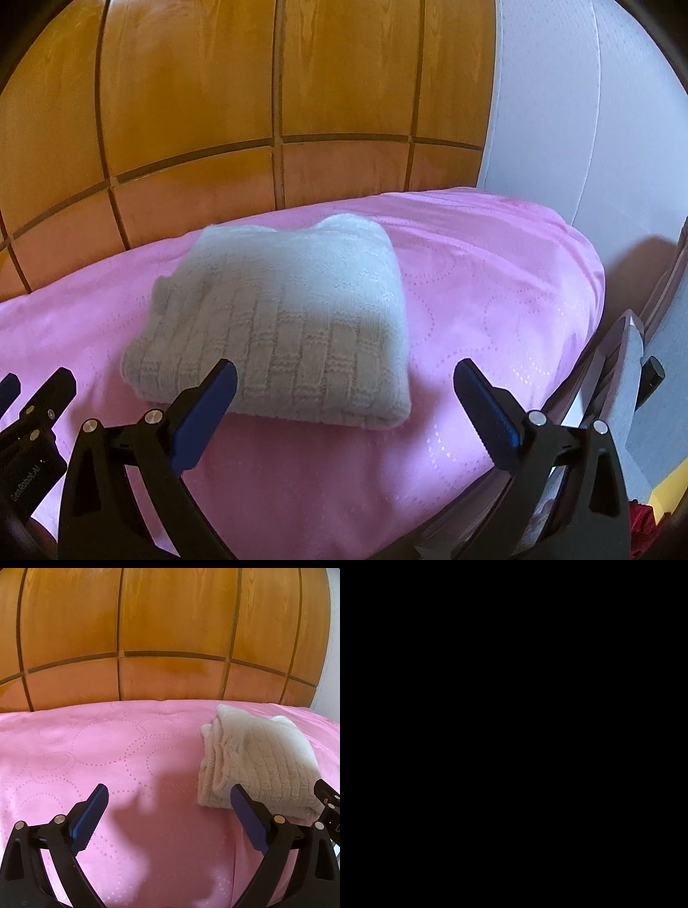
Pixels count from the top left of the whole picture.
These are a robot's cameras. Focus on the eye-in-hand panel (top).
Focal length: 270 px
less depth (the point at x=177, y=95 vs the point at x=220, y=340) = point at x=220, y=340
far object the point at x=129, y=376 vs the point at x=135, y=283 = point at x=135, y=283
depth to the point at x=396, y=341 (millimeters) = 167
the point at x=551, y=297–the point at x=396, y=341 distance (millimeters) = 286
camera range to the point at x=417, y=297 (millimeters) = 282
